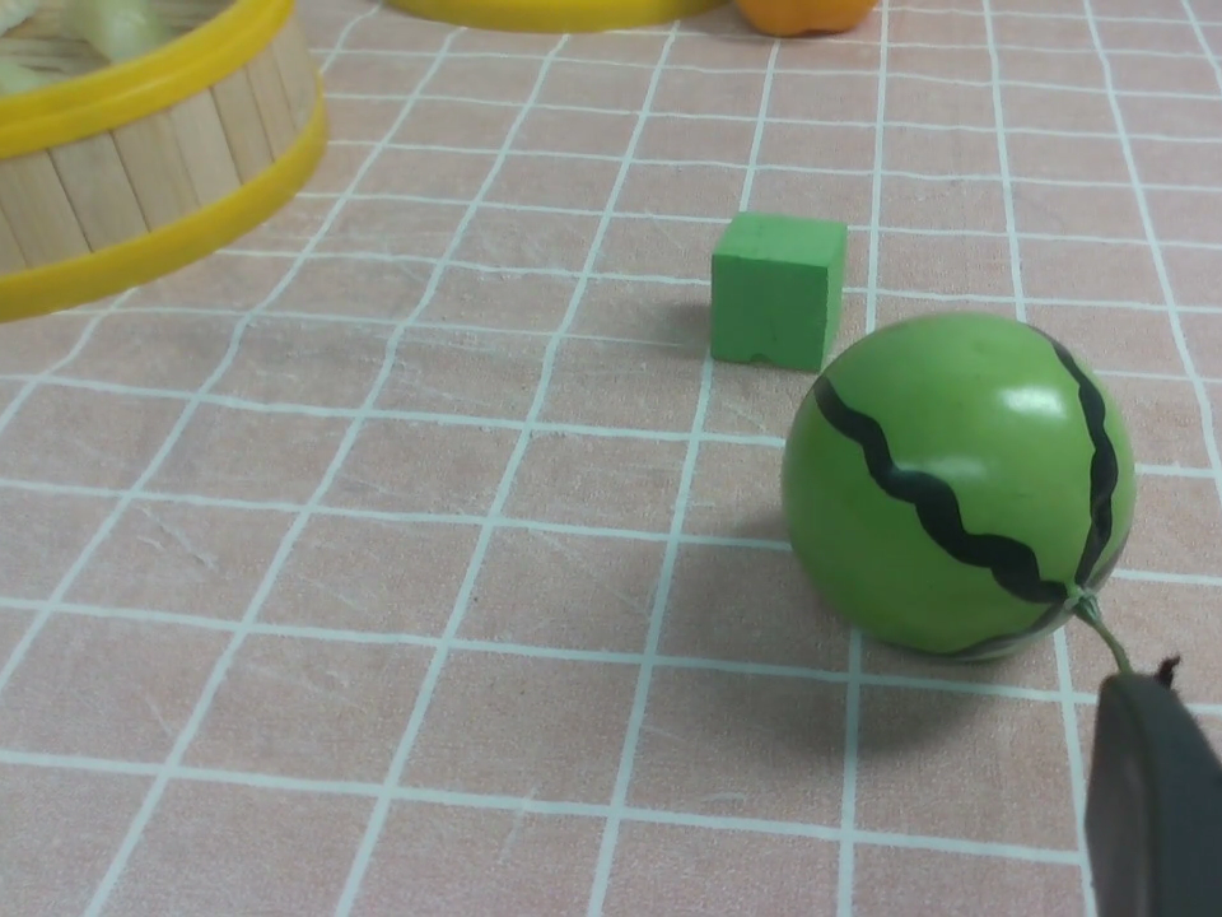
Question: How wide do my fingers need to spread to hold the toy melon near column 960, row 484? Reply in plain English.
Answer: The toy melon near column 960, row 484 has a width of 7.4 centimetres.

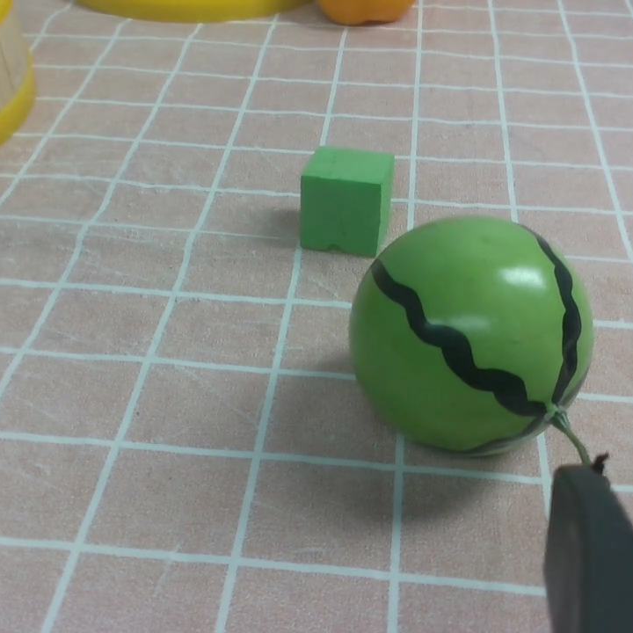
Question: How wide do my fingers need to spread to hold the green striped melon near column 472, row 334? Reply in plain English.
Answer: The green striped melon near column 472, row 334 has a width of 7.4 centimetres.

